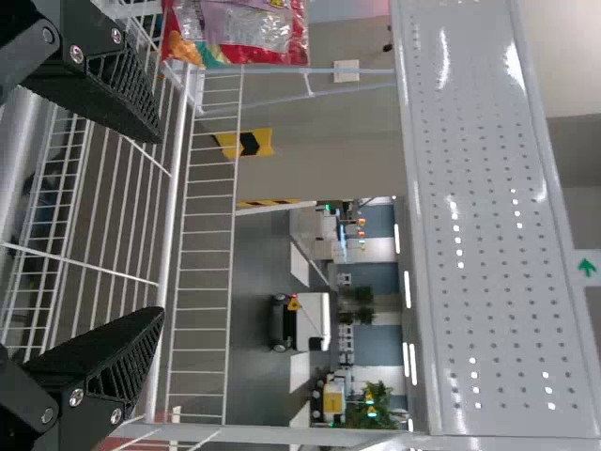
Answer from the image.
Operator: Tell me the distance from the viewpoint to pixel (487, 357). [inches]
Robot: Approximately 16.7 in.
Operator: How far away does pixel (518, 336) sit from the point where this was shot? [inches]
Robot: Approximately 16.8 in.
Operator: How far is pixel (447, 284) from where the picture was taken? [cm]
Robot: Approximately 45.5 cm.
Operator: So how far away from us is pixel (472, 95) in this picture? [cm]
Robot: Approximately 52.5 cm.
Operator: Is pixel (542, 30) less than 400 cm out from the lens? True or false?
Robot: True.
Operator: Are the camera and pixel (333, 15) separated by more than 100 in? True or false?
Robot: False.
